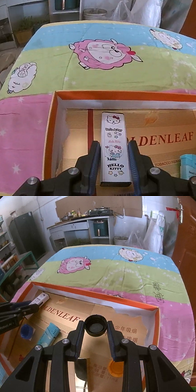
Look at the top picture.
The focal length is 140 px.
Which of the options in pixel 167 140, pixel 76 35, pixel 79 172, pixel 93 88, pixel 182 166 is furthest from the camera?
pixel 76 35

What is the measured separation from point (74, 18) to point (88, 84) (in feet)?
4.776

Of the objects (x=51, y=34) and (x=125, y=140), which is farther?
(x=51, y=34)

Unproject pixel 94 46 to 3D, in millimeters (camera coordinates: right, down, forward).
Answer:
(-9, -103, 260)

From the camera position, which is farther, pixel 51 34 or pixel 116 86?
pixel 51 34

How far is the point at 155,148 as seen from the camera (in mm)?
134

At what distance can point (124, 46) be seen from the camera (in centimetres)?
26.5

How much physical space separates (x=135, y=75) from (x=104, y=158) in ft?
0.475

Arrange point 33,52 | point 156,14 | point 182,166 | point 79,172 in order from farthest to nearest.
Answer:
point 156,14 > point 33,52 > point 182,166 > point 79,172

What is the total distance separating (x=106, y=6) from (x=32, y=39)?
1.635 metres

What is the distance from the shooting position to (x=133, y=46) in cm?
26.8

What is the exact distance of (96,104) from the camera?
15.5 cm

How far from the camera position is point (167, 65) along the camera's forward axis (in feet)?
0.770

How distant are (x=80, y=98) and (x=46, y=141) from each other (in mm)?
60

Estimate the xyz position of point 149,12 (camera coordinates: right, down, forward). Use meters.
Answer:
(0.423, -0.775, 0.993)

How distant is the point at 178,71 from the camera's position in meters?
0.228

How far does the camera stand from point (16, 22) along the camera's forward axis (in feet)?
4.207

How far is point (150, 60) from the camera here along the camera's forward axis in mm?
241

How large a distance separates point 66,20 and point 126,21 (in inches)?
29.51

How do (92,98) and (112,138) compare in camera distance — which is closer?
(112,138)

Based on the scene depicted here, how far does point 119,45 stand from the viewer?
268 millimetres

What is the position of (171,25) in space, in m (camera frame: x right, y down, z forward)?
(0.719, -0.770, 1.119)

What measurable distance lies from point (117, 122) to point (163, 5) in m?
1.536
